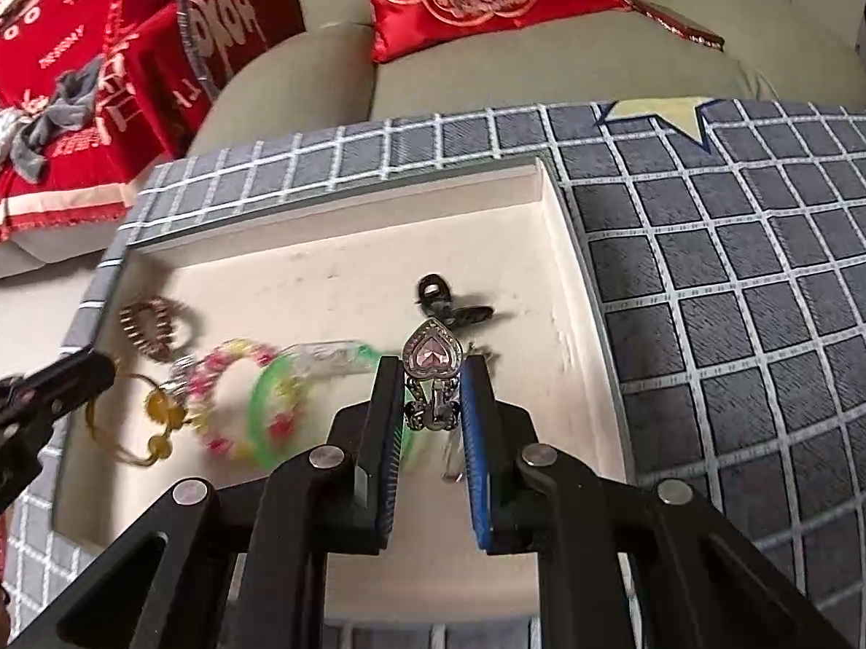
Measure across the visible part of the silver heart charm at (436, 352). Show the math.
Physical size: about 1.8 cm
Opposite edges: (413, 378), (453, 334)
Size in the image = sqrt((453 - 413)^2 + (378 - 334)^2) = 59 px
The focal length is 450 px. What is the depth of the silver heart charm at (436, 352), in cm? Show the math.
Distance from the camera = focal length * physical size / size in the image = 450 * 1.8 / 59 = 13.7 cm
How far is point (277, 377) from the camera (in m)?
0.211
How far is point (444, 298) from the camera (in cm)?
20.8
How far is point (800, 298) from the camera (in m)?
0.178
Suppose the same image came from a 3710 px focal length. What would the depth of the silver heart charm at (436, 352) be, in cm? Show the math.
Distance from the camera = focal length * physical size / size in the image = 3710 * 1.8 / 59 = 113.2 cm
